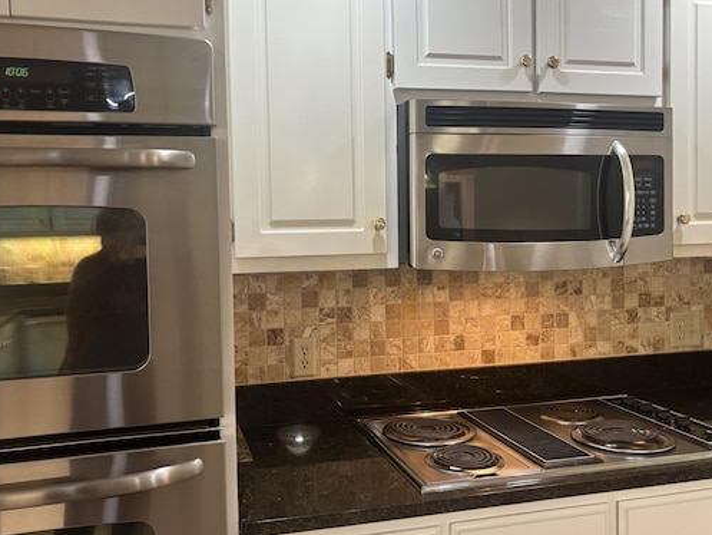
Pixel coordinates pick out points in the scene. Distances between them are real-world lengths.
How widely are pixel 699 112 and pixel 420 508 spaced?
129 cm

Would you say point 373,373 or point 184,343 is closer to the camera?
point 184,343

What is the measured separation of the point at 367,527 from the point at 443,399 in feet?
2.38

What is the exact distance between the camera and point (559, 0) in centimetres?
183

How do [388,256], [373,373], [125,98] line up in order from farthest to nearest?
[373,373], [388,256], [125,98]

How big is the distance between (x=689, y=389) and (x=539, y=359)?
0.55 meters

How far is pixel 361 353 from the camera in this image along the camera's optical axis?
2120 millimetres

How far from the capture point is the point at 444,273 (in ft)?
7.12

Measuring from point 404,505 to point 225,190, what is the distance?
731 mm

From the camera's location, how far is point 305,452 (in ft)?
6.01

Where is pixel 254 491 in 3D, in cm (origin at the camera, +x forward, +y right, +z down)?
(159, -22, 48)

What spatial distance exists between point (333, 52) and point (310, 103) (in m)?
0.13

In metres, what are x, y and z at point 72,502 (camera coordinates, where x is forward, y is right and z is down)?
(1.26, -0.48, 0.40)

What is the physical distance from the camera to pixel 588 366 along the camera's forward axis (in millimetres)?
2297

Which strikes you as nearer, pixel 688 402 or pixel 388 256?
pixel 388 256

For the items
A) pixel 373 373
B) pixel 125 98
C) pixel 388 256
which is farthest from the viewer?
pixel 373 373

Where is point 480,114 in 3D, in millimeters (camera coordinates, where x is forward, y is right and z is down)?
(1751, 300, -369)

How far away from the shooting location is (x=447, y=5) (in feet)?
5.80

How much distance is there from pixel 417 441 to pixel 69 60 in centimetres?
118

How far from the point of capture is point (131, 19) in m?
1.31

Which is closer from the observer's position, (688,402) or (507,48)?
(507,48)

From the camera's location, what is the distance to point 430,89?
1.78m

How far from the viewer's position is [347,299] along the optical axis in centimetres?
210
